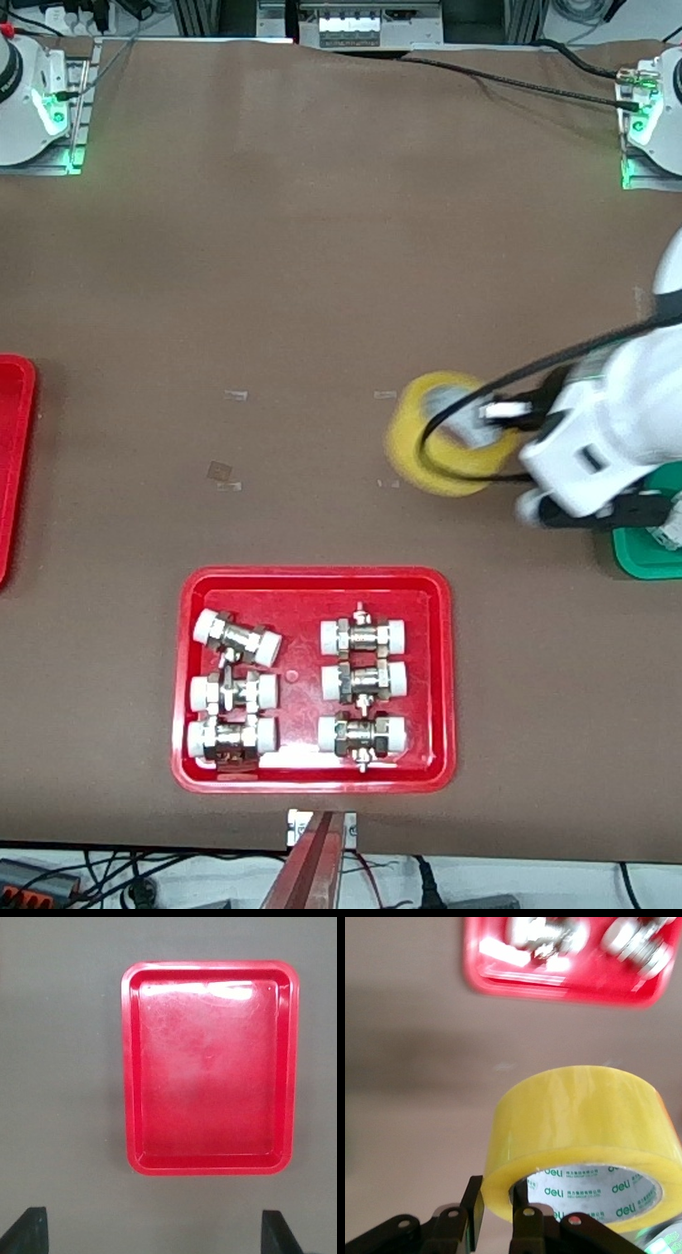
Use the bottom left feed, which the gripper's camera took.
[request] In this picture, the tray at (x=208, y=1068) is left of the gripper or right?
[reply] right
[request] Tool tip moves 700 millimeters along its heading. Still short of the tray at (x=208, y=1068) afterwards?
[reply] no
